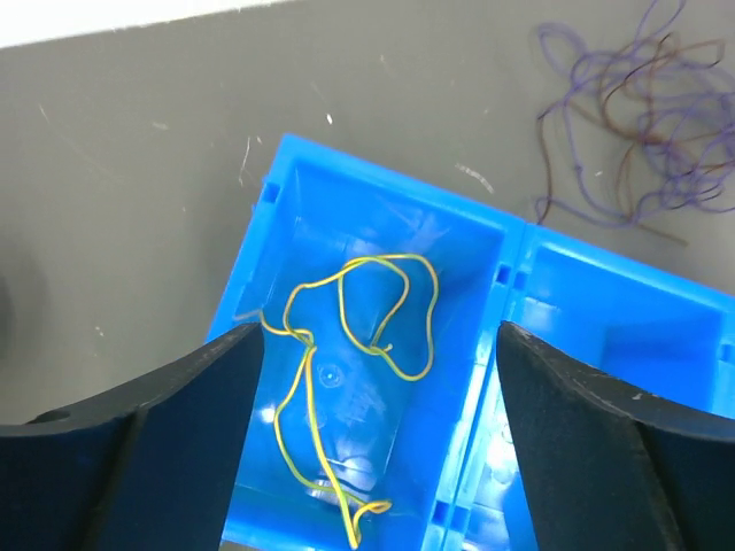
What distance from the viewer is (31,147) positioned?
0.343m

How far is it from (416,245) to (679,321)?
0.191 m

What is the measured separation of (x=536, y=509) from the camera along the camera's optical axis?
0.110 metres

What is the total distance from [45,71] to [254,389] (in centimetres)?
36.8

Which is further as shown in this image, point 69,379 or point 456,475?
point 69,379

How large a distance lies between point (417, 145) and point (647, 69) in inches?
10.12

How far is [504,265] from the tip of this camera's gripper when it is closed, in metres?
0.141

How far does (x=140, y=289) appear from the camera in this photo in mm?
336

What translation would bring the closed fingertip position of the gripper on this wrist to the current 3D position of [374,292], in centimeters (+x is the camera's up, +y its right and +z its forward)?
(0.7, 0.0, 20.9)

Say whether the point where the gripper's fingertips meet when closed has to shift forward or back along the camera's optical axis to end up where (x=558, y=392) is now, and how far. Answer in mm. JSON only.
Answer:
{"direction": "back", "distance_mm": 54}

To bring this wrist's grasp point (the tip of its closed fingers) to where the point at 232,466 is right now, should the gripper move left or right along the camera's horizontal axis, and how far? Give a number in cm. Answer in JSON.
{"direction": "left", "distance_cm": 3.9}

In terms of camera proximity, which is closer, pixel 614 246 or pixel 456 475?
pixel 456 475

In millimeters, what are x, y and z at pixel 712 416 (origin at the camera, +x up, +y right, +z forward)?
(-23, 55, 73)

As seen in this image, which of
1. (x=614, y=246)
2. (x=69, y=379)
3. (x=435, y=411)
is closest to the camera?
(x=435, y=411)

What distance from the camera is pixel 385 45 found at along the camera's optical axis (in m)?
0.403

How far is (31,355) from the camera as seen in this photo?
318 millimetres

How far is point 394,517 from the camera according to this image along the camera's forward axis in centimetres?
28.4

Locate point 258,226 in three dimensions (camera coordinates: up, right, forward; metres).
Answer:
(0.027, -0.063, 0.246)

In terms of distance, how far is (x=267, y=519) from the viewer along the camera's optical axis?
28.7 centimetres

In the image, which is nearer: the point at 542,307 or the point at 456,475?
the point at 456,475

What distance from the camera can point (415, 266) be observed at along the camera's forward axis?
1.188 feet

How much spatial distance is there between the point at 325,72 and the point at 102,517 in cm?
38.7

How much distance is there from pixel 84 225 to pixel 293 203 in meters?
0.172

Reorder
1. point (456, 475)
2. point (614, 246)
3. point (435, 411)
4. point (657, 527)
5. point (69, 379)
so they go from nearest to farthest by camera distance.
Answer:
point (657, 527) < point (456, 475) < point (435, 411) < point (69, 379) < point (614, 246)

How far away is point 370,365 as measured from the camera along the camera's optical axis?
349mm

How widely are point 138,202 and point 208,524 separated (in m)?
0.306

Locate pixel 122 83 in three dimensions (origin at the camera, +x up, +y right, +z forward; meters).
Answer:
(0.158, -0.205, 0.362)
